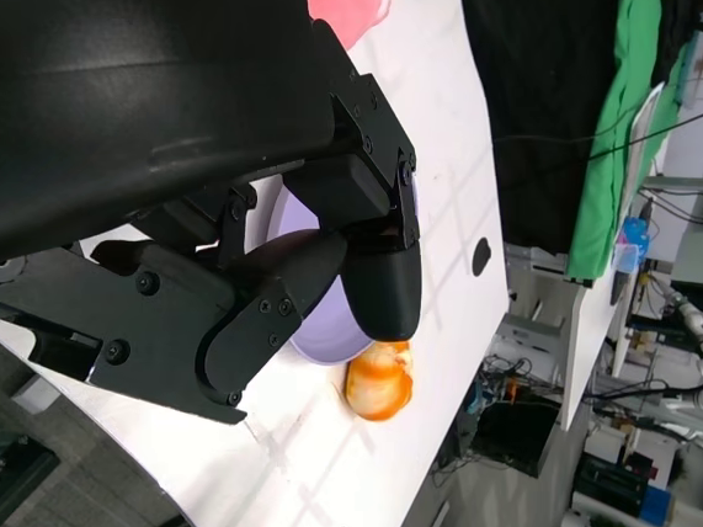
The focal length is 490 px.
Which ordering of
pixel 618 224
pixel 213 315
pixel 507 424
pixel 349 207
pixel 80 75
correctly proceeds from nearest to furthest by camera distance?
pixel 80 75 < pixel 213 315 < pixel 349 207 < pixel 618 224 < pixel 507 424

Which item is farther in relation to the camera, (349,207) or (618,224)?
(618,224)

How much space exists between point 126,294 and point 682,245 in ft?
5.47

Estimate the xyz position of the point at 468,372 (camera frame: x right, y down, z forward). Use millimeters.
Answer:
(199, 187, 832)

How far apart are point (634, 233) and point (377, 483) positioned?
1188 millimetres

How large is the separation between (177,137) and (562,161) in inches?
39.78

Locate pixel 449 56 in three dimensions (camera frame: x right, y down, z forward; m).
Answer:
(0.110, -0.232, 0.552)

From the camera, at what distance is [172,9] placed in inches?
2.46

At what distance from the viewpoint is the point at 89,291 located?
7.4 centimetres

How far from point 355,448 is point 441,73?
1.418 feet

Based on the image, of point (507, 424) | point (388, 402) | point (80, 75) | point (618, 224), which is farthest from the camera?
point (507, 424)

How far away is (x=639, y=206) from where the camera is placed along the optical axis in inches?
63.81

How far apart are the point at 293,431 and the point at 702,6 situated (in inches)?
52.78

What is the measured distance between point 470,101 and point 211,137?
1.990ft

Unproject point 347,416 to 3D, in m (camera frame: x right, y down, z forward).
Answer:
(-0.004, 0.166, 0.524)

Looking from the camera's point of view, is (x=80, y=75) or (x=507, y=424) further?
(x=507, y=424)

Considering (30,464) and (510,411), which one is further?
(510,411)

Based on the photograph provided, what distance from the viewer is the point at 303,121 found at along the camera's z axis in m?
0.08

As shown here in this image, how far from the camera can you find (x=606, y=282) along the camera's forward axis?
1442 mm

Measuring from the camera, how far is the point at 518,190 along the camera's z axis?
1.05m

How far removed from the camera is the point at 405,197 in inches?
5.71

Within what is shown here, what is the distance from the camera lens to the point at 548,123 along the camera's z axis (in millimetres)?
916

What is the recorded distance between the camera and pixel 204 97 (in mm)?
67
